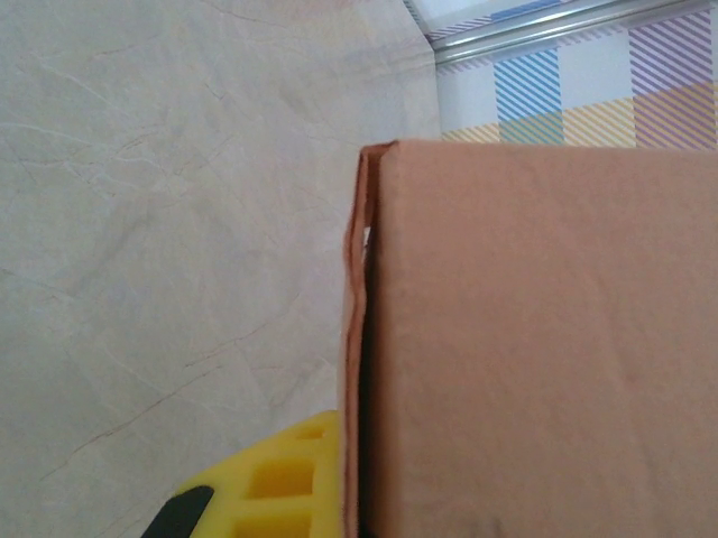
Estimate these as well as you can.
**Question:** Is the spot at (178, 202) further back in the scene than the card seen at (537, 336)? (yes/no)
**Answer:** yes

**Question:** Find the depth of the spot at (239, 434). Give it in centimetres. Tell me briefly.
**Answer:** The spot at (239, 434) appears at a camera distance of 18.8 cm.

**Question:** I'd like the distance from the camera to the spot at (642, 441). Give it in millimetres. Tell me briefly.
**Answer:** In camera coordinates, the spot at (642, 441) has a depth of 48 mm.

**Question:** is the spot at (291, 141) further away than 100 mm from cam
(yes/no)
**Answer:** yes

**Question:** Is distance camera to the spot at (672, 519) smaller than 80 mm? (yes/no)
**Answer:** yes

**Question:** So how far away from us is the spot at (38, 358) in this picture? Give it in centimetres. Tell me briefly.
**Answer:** Measured from the camera, the spot at (38, 358) is 11.6 cm away.

